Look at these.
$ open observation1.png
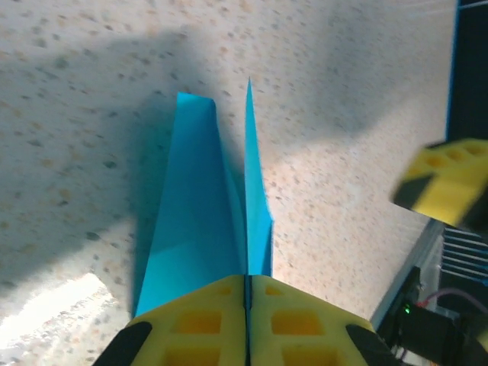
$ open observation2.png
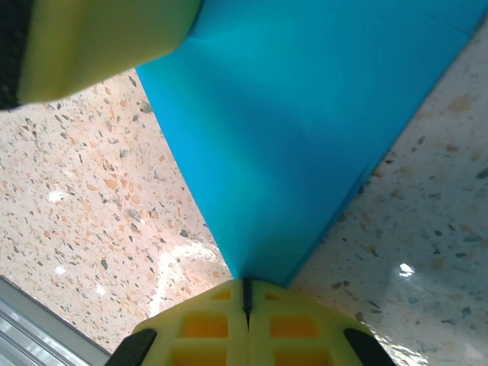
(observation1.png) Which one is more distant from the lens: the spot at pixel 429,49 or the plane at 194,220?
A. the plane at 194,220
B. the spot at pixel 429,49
B. the spot at pixel 429,49
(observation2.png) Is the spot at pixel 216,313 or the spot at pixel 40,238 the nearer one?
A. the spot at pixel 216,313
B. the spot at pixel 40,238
A. the spot at pixel 216,313
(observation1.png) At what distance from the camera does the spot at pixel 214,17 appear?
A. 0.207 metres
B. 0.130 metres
B. 0.130 metres
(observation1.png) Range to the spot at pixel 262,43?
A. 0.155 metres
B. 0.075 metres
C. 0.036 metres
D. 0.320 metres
A. 0.155 metres
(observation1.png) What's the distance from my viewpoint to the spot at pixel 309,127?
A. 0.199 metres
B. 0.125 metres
A. 0.199 metres
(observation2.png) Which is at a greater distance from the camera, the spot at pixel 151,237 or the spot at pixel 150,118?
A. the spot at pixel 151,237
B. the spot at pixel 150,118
A. the spot at pixel 151,237
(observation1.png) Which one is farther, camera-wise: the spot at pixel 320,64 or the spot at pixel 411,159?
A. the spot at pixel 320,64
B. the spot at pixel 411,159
B. the spot at pixel 411,159
